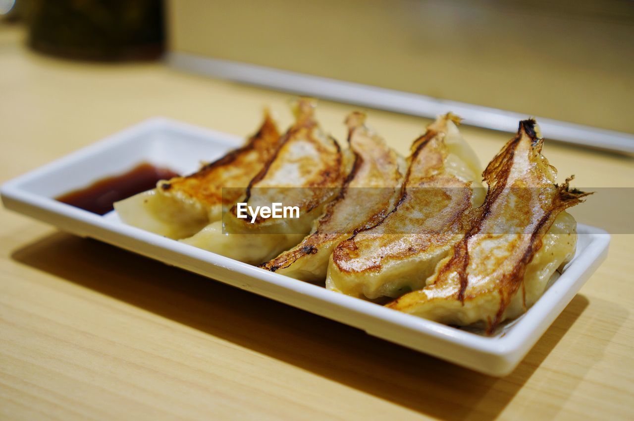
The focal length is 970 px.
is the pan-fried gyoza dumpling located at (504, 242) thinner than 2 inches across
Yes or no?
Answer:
Yes.
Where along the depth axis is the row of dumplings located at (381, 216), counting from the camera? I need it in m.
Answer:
0.356
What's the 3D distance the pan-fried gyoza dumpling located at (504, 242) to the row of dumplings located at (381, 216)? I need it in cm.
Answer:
5.0
